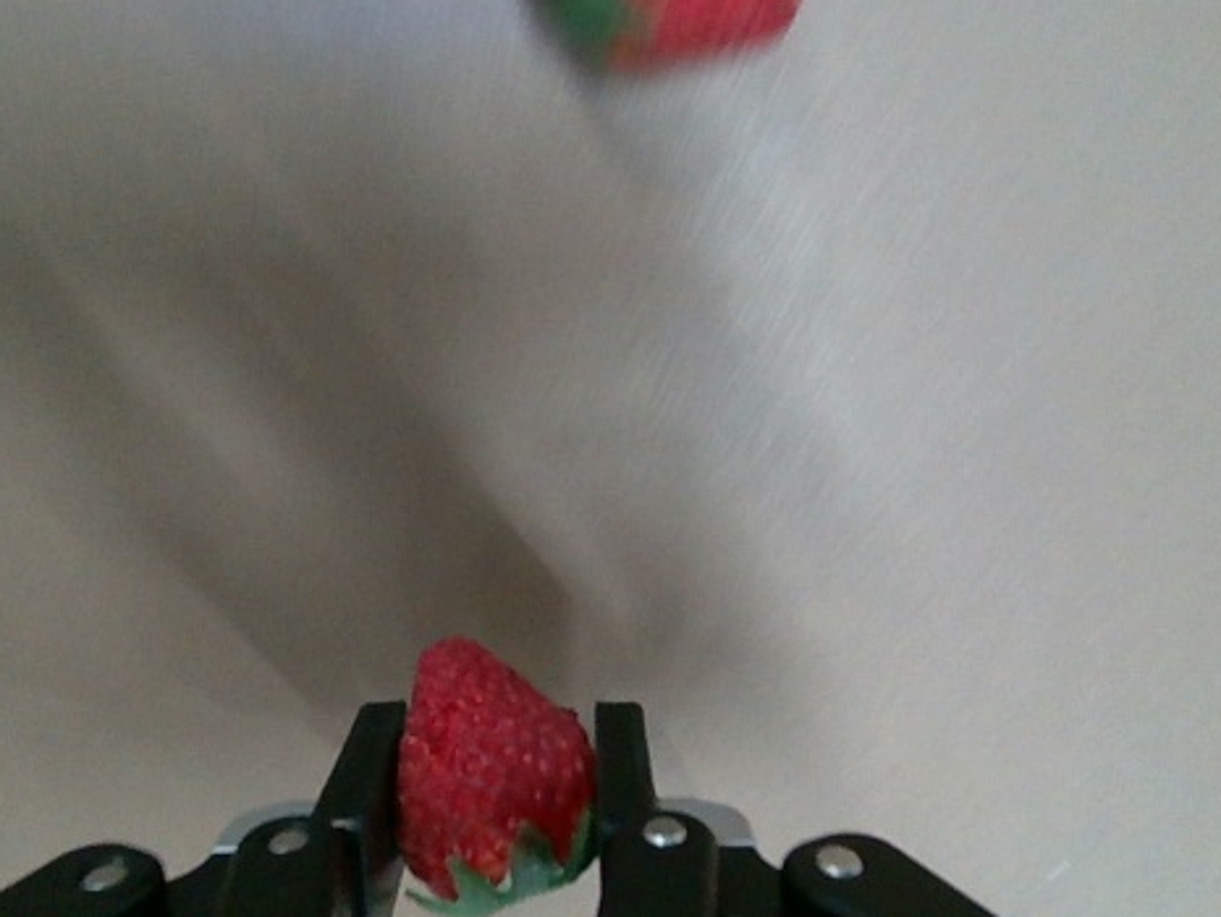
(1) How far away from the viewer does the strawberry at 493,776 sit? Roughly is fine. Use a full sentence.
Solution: The distance between the lens and the strawberry at 493,776 is 5 inches.
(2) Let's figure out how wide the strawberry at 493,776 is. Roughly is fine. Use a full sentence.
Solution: Width-wise, the strawberry at 493,776 comes in at 1 inch.
